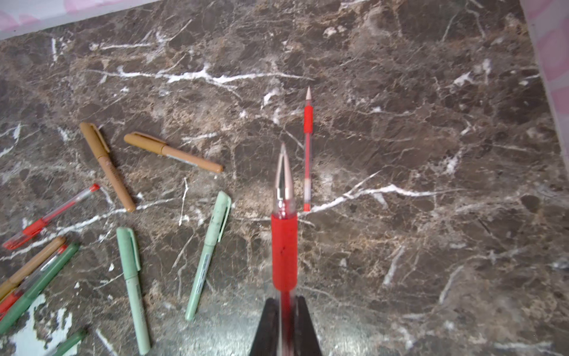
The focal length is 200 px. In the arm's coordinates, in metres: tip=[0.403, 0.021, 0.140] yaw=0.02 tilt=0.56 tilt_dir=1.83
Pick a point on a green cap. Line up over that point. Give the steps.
Green cap: pixel (125, 234)
Spot straight below the gripper: (280, 292)
Offset right in the picture: about -0.209 m
Offset up in the picture: about -0.001 m
Picture right, in the arm's axes = (cos(yaw), sin(yaw)) = (cos(0.02), sin(0.02)) = (1.000, 0.020)
Picture up, in the arm's axes = (-sin(yaw), cos(yaw)) = (-0.020, 1.000)
Move = offset right * picture right + offset up * picture up = -0.209 * (1.000, 0.020) + (-0.001) * (-0.020, 1.000) = (-0.209, -0.005) m
Goal = tip + move = (0.403, 0.021) + (-0.209, -0.005) = (0.194, 0.016) m
Distance to move = sqrt((-0.209)^2 + (-0.005)^2) = 0.209 m
Lined up to begin with (within 0.02 m)? 0.209 >= 0.02, so no
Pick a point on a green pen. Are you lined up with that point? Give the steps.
Green pen: pixel (222, 208)
Spot straight below the gripper: (280, 292)
Offset right in the picture: about -0.086 m
Offset up in the picture: about 0.029 m
Picture right, in the arm's axes = (cos(yaw), sin(yaw)) = (cos(0.02), sin(0.02)) = (1.000, 0.020)
Picture up, in the arm's axes = (-sin(yaw), cos(yaw)) = (-0.020, 1.000)
Move = offset right * picture right + offset up * picture up = -0.086 * (1.000, 0.020) + 0.029 * (-0.020, 1.000) = (-0.087, 0.027) m
Goal = tip + move = (0.403, 0.021) + (-0.087, 0.027) = (0.316, 0.048) m
Distance to move = sqrt((-0.087)^2 + 0.027^2) = 0.091 m
Lined up (within 0.02 m)? 0.091 >= 0.02, so no
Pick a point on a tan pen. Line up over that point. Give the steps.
Tan pen: pixel (89, 130)
Spot straight below the gripper: (280, 292)
Offset right in the picture: about -0.278 m
Offset up in the picture: about 0.125 m
Picture right, in the arm's axes = (cos(yaw), sin(yaw)) = (cos(0.02), sin(0.02)) = (1.000, 0.020)
Picture up, in the arm's axes = (-sin(yaw), cos(yaw)) = (-0.020, 1.000)
Move = offset right * picture right + offset up * picture up = -0.278 * (1.000, 0.020) + 0.125 * (-0.020, 1.000) = (-0.281, 0.119) m
Goal = tip + move = (0.403, 0.021) + (-0.281, 0.119) = (0.122, 0.140) m
Distance to move = sqrt((-0.281)^2 + 0.119^2) = 0.305 m
Lined up to begin with (within 0.02 m)? 0.305 >= 0.02, so no
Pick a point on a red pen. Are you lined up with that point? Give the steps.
Red pen: pixel (68, 204)
Spot straight below the gripper: (280, 292)
Offset right in the picture: about -0.300 m
Offset up in the picture: about 0.033 m
Picture right, in the arm's axes = (cos(yaw), sin(yaw)) = (cos(0.02), sin(0.02)) = (1.000, 0.020)
Picture up, in the arm's axes = (-sin(yaw), cos(yaw)) = (-0.020, 1.000)
Move = offset right * picture right + offset up * picture up = -0.300 * (1.000, 0.020) + 0.033 * (-0.020, 1.000) = (-0.301, 0.027) m
Goal = tip + move = (0.403, 0.021) + (-0.301, 0.027) = (0.102, 0.048) m
Distance to move = sqrt((-0.301)^2 + 0.027^2) = 0.302 m
Lined up (within 0.02 m)? 0.302 >= 0.02, so no
